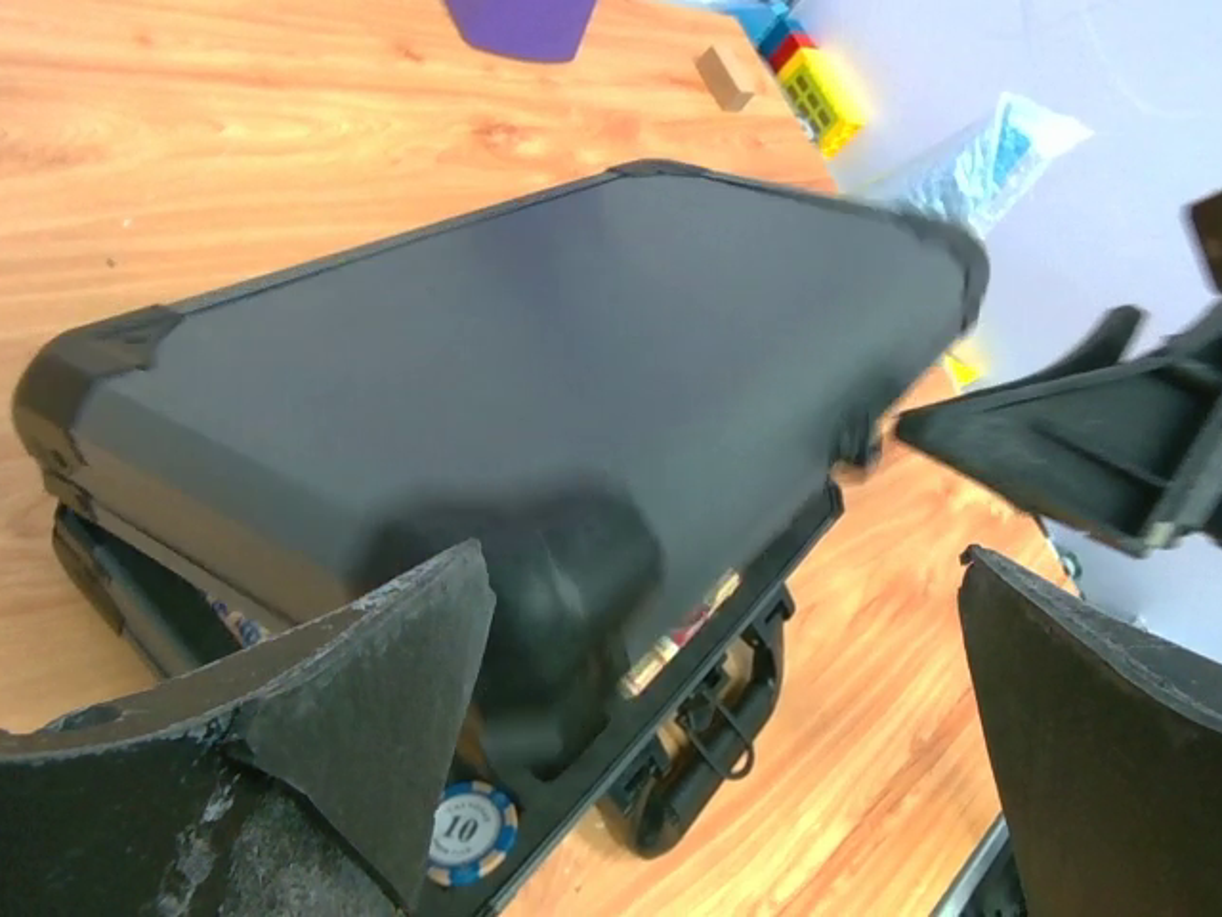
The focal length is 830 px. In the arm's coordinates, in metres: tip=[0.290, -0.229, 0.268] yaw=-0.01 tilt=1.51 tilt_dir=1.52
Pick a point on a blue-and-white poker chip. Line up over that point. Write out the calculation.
Blue-and-white poker chip: pixel (476, 816)
Where the gripper would land: (589, 650)
Offset right in the picture ≈ 0.035 m, ignoring height (the point only appears left of the landing spot because of the viewpoint)
Offset up in the picture ≈ -0.006 m
Picture right, in the arm's axes = (cos(yaw), sin(yaw)) = (cos(-0.01), sin(-0.01)) = (1.000, -0.010)
Picture up, in the arm's axes = (-sin(yaw), cos(yaw)) = (0.010, 1.000)
Move = offset right × picture right + offset up × picture up = 0.035 × (1.000, -0.010) + (-0.006) × (0.010, 1.000) = (0.035, -0.006) m
Goal = tip + move = (0.290, -0.229) + (0.035, -0.006) = (0.325, -0.235) m
Length of the move = √(0.035² + (-0.006)²) = 0.036 m
Lined up already (within 0.02 m)? 0.036 ≥ 0.02, so no
